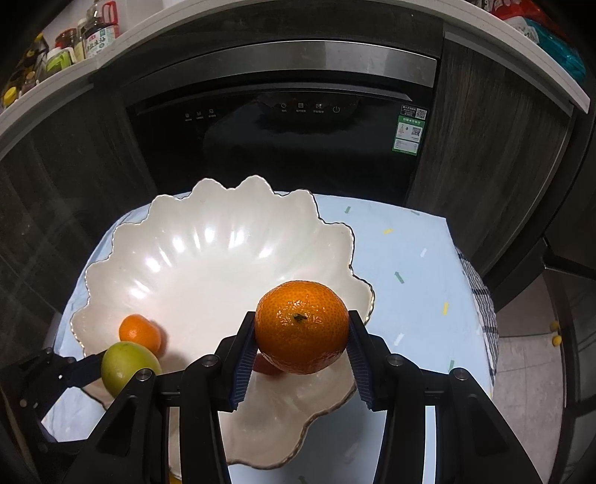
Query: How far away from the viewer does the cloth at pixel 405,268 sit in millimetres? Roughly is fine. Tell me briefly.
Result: Estimated at 242 mm.
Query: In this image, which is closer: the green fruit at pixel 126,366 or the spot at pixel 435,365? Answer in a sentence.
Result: The green fruit at pixel 126,366 is the nearer one.
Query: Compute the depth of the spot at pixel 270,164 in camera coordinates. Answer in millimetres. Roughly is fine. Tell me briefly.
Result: About 405 mm from the camera.
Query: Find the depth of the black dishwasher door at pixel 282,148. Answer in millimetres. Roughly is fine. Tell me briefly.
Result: Somewhere near 374 mm.
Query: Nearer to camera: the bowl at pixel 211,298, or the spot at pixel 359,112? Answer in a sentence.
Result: The bowl at pixel 211,298 is closest.
